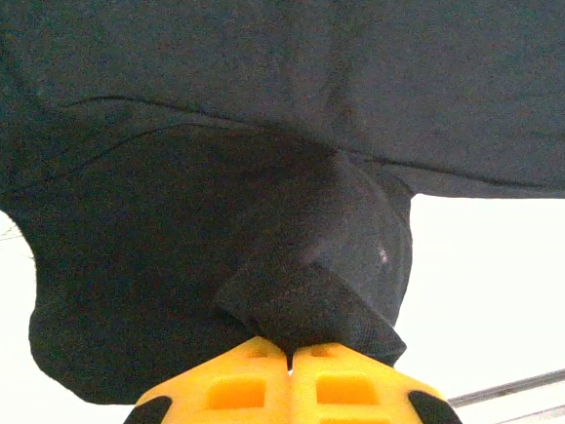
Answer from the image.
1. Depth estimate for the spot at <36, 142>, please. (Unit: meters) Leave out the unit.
0.189
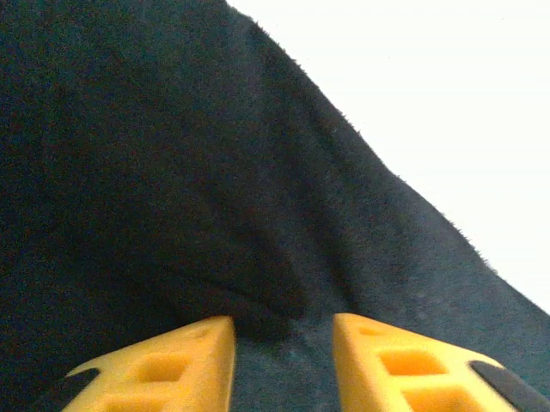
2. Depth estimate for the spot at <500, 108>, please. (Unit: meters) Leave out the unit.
0.175
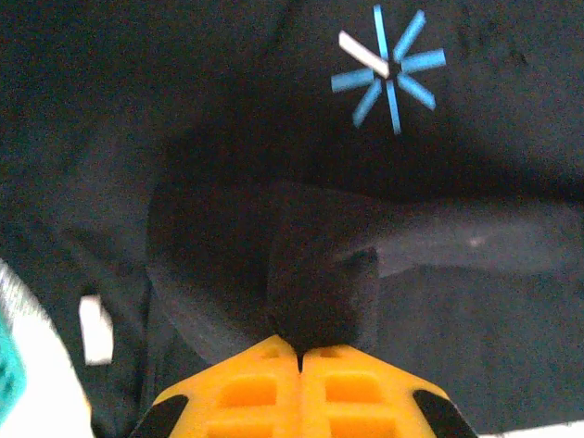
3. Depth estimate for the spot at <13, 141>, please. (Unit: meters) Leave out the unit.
0.198
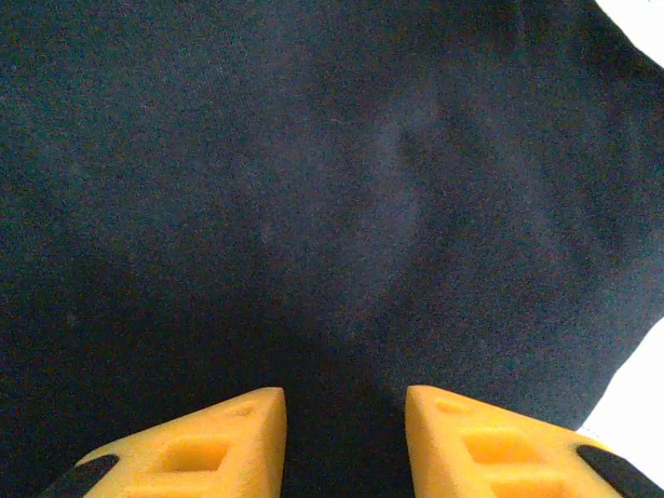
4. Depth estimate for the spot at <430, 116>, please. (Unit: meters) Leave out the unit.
0.150
